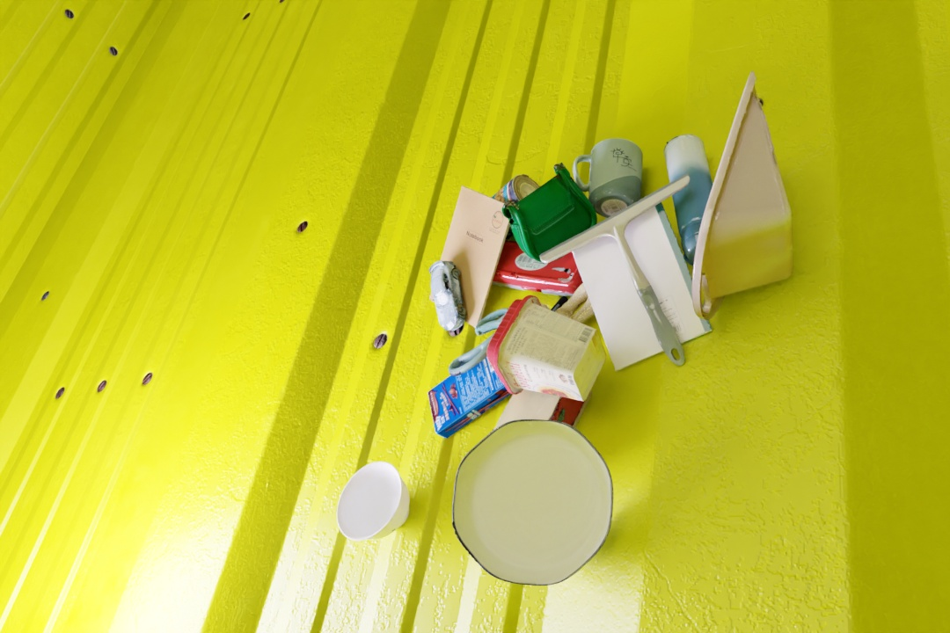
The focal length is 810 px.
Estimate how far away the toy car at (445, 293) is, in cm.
135.2
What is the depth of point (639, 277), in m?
1.10
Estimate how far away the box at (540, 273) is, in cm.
130.4
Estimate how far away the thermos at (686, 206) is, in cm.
119.5
